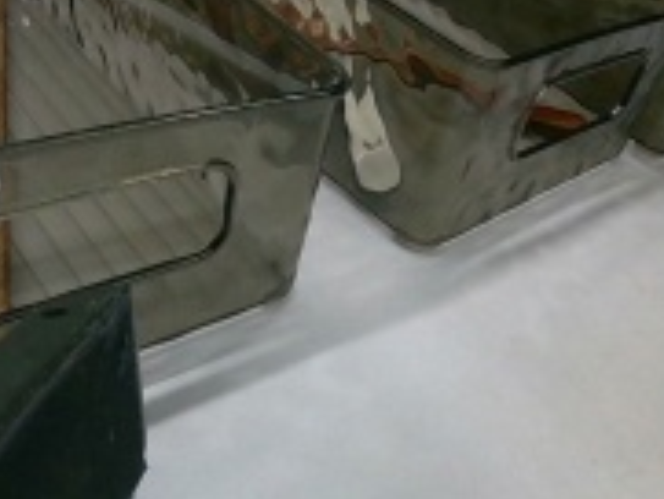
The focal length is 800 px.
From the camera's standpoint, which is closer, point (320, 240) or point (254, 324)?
point (254, 324)

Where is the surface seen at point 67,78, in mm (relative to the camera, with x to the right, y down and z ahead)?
(-103, -67, 320)

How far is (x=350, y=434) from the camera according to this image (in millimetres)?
219

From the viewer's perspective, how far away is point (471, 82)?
0.242 meters

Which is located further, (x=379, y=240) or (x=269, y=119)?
(x=379, y=240)

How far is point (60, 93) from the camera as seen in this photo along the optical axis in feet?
1.024

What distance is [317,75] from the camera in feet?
0.713

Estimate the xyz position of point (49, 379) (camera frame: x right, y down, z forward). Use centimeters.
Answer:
(-2.7, 1.2, 7.7)

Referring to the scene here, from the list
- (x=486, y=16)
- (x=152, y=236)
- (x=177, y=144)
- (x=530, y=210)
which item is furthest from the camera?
(x=486, y=16)

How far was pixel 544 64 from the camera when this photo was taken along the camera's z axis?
255 millimetres

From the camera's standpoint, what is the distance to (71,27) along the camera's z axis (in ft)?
1.119

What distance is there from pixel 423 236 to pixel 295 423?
93 millimetres

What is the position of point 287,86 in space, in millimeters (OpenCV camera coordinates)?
(-12, -46, 229)

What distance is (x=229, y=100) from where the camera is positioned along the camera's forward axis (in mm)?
257

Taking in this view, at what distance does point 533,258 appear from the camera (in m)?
0.297

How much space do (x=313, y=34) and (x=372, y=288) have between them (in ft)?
0.299

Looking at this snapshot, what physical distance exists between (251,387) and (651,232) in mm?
194

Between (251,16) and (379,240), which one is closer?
(251,16)

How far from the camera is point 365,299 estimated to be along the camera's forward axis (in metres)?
0.263

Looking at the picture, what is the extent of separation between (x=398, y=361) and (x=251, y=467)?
6.1cm

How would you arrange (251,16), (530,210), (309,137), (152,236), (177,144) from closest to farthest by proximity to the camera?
(177,144), (309,137), (251,16), (152,236), (530,210)

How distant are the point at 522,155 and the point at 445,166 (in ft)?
0.143

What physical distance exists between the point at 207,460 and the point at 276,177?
7.6 centimetres
